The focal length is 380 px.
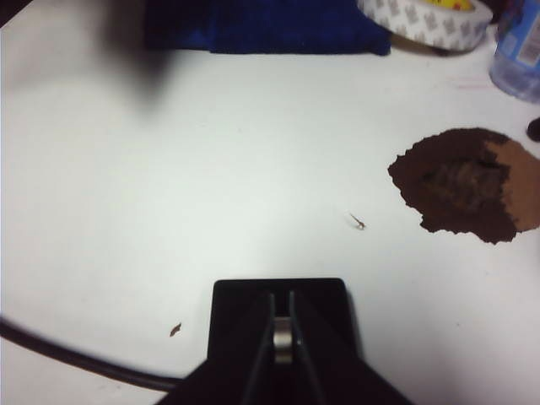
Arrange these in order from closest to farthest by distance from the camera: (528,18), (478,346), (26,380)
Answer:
(26,380) → (478,346) → (528,18)

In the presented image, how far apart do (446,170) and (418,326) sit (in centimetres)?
10.5

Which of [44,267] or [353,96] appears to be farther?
[353,96]

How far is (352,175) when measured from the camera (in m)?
0.217

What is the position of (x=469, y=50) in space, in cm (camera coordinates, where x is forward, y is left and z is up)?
(33.7, -17.0, 13.2)

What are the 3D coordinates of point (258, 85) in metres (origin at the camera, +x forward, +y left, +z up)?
(0.270, 0.011, 0.082)

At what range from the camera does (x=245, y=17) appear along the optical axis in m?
0.301

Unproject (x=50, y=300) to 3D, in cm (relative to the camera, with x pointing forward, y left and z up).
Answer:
(15.6, 9.1, -4.0)

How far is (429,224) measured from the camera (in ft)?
0.646

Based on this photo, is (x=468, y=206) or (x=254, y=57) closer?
(x=468, y=206)

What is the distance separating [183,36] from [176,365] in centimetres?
25.2

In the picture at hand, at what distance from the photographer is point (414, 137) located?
245mm

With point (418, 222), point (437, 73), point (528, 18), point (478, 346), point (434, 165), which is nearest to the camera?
point (478, 346)

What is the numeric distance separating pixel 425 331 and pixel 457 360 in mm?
15

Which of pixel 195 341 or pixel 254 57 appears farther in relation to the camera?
pixel 254 57

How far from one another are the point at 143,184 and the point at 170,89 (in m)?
0.091

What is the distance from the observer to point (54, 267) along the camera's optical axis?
0.166m

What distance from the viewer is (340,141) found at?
236 mm

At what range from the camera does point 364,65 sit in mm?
301

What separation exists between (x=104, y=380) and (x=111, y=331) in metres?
0.018

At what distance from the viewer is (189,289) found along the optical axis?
0.535 feet

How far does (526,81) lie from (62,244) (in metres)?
0.312

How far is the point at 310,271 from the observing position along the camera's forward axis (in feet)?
0.568
